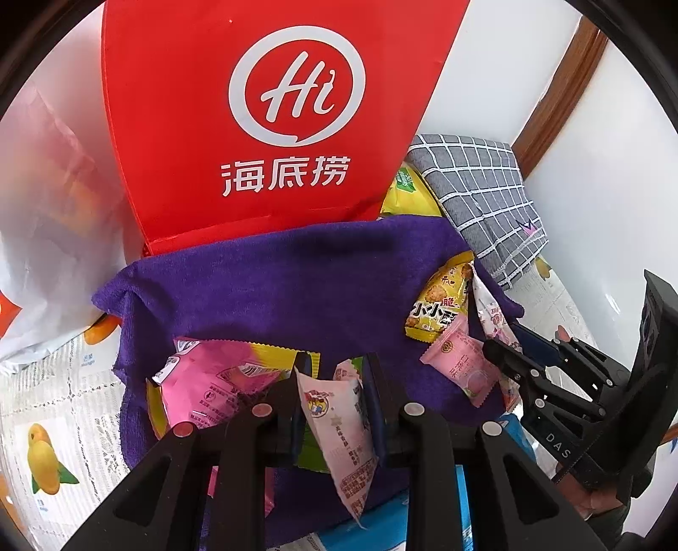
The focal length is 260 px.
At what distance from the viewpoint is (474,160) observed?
0.329 metres

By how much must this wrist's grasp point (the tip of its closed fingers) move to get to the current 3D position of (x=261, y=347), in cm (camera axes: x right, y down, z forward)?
(-4.6, 0.0, 3.2)

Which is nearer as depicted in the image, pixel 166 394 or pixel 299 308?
pixel 166 394

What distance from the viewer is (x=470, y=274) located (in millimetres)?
200

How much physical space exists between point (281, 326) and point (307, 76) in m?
0.176

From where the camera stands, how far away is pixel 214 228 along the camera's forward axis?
0.181 meters

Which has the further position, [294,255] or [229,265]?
[294,255]

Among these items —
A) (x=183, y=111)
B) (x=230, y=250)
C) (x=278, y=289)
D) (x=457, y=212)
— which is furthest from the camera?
(x=457, y=212)

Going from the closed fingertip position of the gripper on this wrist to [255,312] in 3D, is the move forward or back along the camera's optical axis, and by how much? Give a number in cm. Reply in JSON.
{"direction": "forward", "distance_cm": 6.9}

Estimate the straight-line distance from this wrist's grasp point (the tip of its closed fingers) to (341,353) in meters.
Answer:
0.068

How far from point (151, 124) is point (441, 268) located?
0.817 feet

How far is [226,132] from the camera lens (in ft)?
0.400

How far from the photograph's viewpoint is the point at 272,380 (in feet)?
0.433

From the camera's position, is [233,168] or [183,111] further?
[233,168]

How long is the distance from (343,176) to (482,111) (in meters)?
0.356

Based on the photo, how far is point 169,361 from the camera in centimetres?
11.6

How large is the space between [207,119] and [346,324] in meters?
0.180

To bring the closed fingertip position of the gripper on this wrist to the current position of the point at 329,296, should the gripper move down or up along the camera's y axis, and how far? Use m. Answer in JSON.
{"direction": "up", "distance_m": 0.033}

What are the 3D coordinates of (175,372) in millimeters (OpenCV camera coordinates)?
(-79, 39, 109)

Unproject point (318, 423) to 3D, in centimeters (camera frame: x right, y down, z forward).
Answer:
(-0.5, 4.5, 8.3)

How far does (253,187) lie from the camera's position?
0.167 m

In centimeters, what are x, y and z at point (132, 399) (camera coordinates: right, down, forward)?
(-11.7, 6.1, 10.9)

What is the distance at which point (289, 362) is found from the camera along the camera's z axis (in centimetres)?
15.2

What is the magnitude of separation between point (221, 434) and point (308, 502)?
0.110 meters

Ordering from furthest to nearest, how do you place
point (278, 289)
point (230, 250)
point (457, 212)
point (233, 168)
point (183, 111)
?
point (457, 212)
point (278, 289)
point (230, 250)
point (233, 168)
point (183, 111)

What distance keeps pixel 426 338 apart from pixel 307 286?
0.373 ft

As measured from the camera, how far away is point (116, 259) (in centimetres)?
15.3
